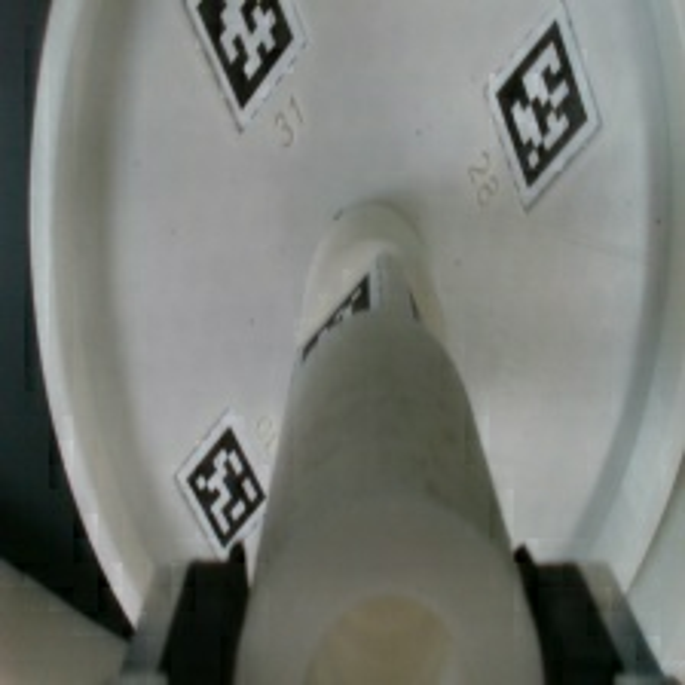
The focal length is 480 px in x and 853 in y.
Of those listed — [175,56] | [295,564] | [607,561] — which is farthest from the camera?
[607,561]

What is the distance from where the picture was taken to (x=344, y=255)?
0.135 metres

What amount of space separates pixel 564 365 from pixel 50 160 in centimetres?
15.8

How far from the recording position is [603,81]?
142 mm

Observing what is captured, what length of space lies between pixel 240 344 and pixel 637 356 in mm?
126

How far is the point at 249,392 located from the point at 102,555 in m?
0.054

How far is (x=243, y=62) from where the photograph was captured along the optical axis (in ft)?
0.459

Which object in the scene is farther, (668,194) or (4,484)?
(4,484)

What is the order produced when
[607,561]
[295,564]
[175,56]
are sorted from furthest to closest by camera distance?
[607,561] > [175,56] > [295,564]

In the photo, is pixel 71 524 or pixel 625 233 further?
pixel 71 524

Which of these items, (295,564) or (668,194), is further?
(668,194)

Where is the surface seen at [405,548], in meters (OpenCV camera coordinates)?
(0.008, 0.016, 0.064)

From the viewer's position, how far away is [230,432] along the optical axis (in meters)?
0.160

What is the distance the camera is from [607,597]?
0.078 m

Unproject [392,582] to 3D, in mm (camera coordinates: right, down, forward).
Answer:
(6, 18, 64)

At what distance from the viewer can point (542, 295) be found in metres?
0.153

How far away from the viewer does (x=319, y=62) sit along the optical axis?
14.2 cm

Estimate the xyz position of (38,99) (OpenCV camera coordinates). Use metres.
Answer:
(-0.084, -0.036, 0.132)

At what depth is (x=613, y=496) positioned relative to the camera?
161 mm

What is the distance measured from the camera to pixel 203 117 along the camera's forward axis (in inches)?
5.65

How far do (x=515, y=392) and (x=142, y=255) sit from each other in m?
0.121

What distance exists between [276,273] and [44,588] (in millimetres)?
111

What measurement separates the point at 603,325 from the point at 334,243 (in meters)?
0.087
